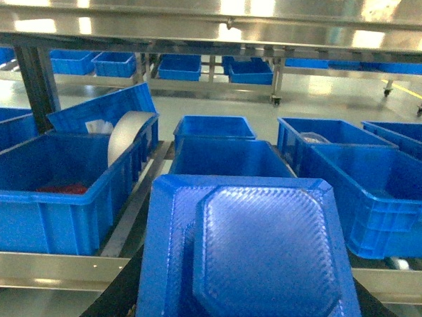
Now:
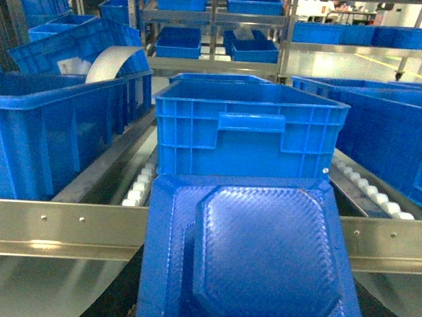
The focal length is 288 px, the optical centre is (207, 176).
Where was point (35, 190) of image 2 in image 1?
[90, 247]
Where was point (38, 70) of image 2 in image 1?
[69, 129]
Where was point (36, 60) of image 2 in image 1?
[68, 122]
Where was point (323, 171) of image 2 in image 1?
hidden
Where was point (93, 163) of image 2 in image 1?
[121, 218]
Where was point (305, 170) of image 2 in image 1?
hidden
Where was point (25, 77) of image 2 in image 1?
[61, 138]
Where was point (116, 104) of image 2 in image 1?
[134, 160]
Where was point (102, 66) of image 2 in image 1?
[123, 130]
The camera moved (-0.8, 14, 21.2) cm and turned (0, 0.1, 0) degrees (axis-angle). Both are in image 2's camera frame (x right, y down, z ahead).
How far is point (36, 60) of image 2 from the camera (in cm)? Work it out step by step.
Same point in image 1: (68, 122)
Lens distortion: small
With the camera's turn undone = (68, 122) rotated by (0, -0.1, 0) degrees = (67, 122)
Disparity in y = 122 - 60 = 62 px
Pixels from centre = 122 - 176 = -54 px
Depth = (focal length * move down - pixels from centre * move ahead) / disparity = (288 * 14 - (-54) * 21.2) / 62 = (4032 - (-1144.8)) / 62 = 5176.8 / 62 = 83.5 cm
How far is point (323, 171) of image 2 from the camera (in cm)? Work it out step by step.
Same point in image 1: hidden, so can't triangulate
Depth by eye ≈ 49.7 cm
